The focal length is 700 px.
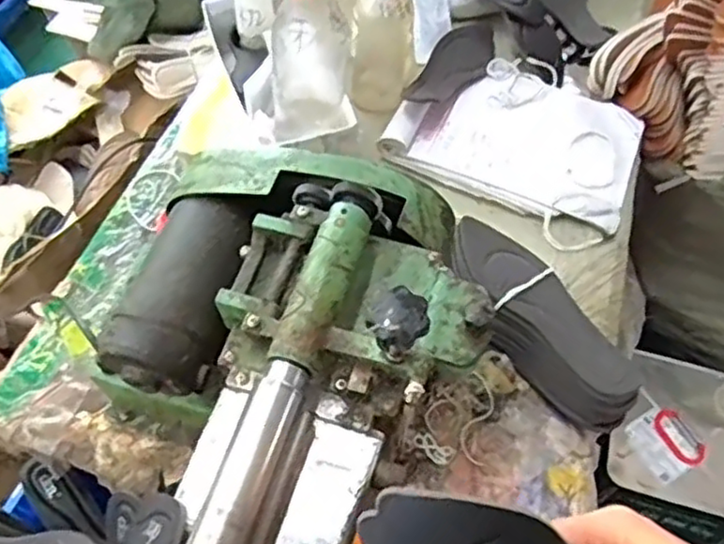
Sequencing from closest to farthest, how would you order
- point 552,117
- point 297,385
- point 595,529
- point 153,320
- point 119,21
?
1. point 595,529
2. point 297,385
3. point 153,320
4. point 552,117
5. point 119,21

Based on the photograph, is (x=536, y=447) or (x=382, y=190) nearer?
(x=382, y=190)

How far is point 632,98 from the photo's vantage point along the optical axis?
3.095ft

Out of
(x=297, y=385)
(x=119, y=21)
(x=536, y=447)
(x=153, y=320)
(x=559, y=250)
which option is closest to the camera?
(x=297, y=385)

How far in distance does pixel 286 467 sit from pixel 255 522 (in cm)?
4.6

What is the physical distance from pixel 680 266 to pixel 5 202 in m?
1.15

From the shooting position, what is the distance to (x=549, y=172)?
0.88 m

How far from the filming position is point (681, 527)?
3.502ft

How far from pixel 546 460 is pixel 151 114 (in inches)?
43.58

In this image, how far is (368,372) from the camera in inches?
19.08

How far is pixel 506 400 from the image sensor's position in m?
0.72

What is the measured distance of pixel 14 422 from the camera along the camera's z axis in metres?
0.70

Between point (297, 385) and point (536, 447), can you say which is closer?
point (297, 385)

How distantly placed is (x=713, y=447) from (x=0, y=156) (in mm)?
1302

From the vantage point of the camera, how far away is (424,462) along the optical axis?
2.221 feet

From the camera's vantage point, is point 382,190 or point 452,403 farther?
point 452,403

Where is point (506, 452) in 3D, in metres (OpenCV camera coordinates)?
(0.144, 0.180, 0.694)

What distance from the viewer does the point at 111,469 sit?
0.68m

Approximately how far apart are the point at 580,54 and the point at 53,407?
830 mm

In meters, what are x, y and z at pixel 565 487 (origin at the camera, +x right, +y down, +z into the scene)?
(0.199, 0.209, 0.678)

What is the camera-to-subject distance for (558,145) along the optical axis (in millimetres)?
907

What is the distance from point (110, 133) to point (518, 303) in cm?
102.7

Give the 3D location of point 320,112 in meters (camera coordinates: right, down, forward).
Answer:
(-0.050, -0.193, 0.840)
